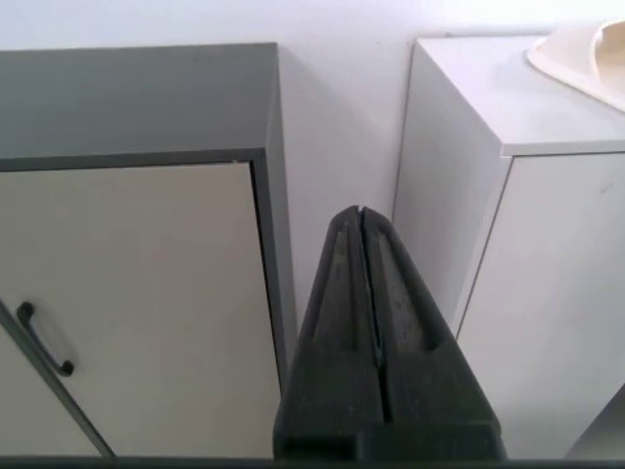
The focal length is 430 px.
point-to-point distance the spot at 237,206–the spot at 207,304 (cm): 10.4
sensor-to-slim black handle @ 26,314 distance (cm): 33.2
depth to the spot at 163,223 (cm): 28.0
